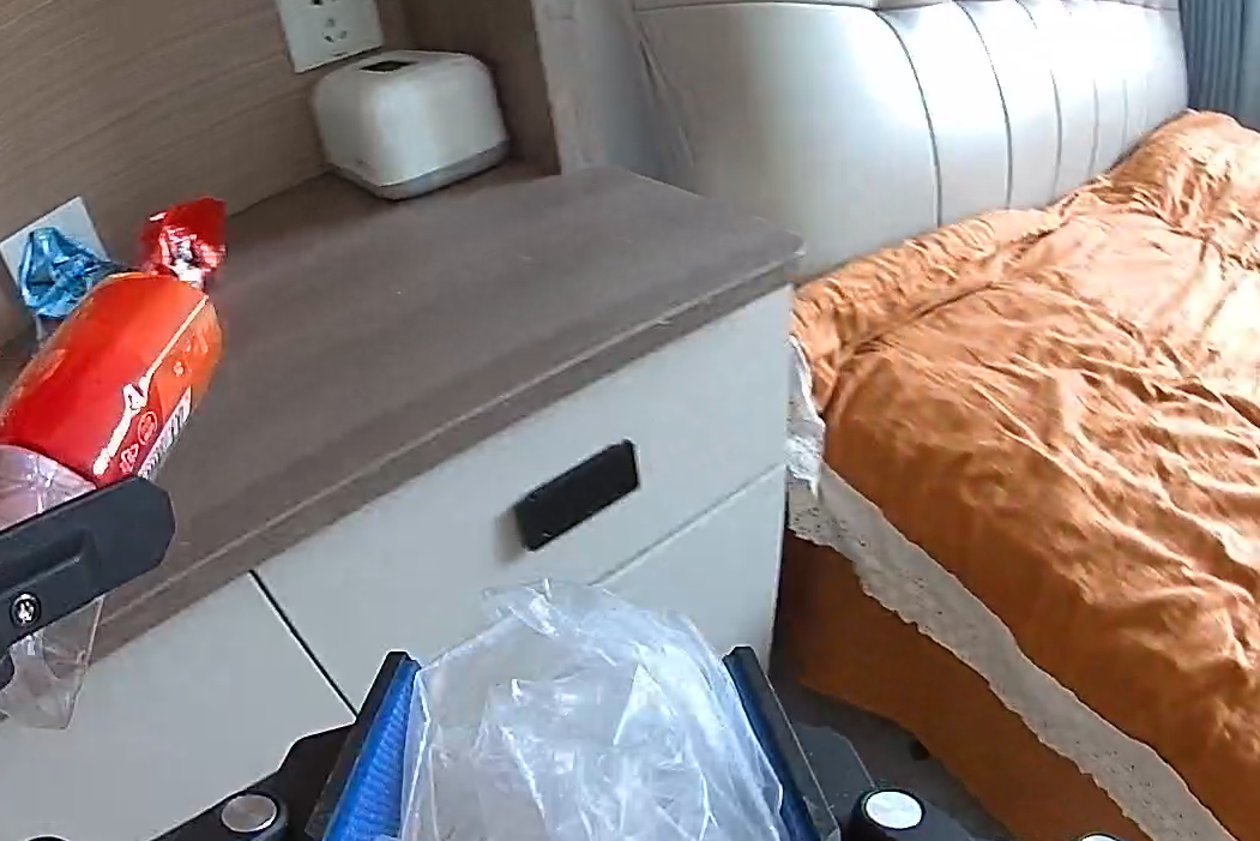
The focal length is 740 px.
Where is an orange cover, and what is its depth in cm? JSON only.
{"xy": [1169, 422], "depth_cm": 57.3}
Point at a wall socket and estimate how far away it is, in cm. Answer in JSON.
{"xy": [330, 16], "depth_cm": 51.3}
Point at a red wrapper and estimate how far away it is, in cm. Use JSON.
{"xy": [109, 390], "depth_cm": 12.7}
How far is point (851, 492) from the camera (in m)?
0.665
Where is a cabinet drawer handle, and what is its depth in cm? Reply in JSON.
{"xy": [589, 487], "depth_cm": 38.8}
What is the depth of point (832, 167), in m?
0.642
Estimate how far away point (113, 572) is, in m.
0.109
